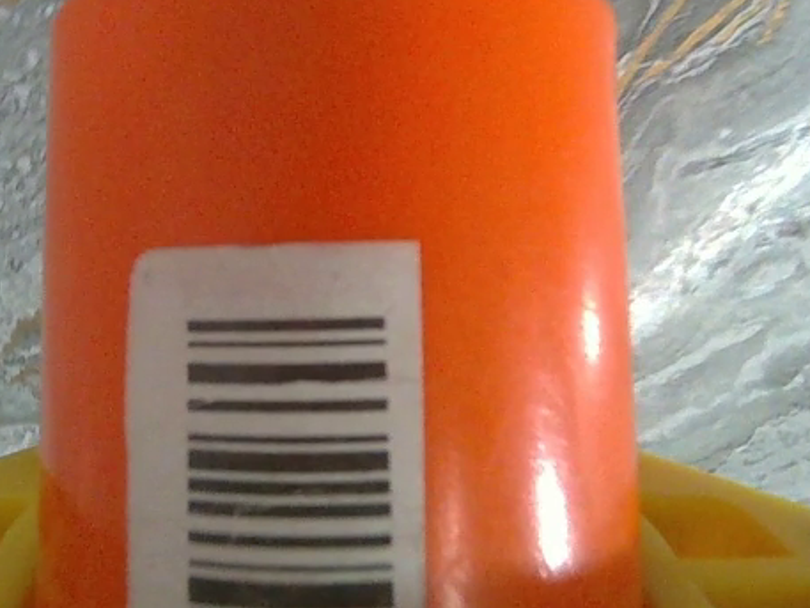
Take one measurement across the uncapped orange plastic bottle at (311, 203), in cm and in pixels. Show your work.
Actual size ≈ 5.3 cm
Endpoints: (46, 203), (621, 203)
Size in pixels = 621 - 46 = 575 px
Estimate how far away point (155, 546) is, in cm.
5.2
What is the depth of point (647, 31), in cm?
11.0
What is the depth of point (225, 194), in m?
0.054
